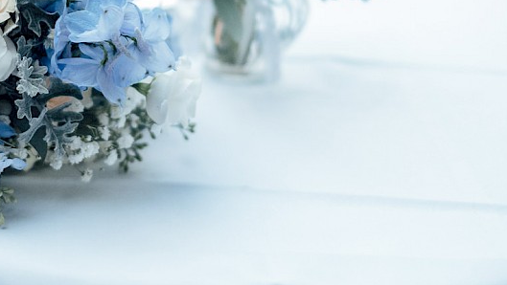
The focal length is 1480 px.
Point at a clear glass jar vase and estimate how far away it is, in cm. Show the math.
Position in the image: (255, 27)
Opposite edges: (180, 38), (309, 7)
Span in pixels = sqrt((309 - 180)**2 + (38 - 7)**2) = 133 px
Real span ~ 11.0 cm
Distance from the camera = focal length * real span / span in pixels = 1480 * 11.0 / 133 = 122.4 cm
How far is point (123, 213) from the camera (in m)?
1.02
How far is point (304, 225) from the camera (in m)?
1.01
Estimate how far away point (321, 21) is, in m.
1.37
